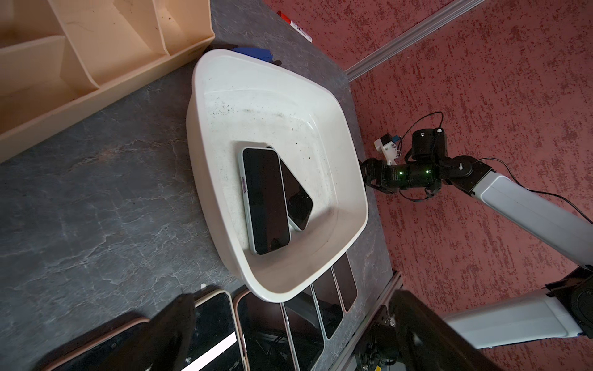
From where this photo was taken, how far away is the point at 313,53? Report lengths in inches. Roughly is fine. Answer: around 24 in
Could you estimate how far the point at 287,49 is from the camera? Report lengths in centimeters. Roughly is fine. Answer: around 50 cm
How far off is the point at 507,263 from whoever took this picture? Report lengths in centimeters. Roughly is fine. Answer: around 58 cm
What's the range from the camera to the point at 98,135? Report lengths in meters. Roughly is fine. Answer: around 0.20 m
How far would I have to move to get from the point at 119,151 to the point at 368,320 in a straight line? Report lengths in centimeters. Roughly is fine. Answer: around 58 cm
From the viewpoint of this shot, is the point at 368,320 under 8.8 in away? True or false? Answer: false
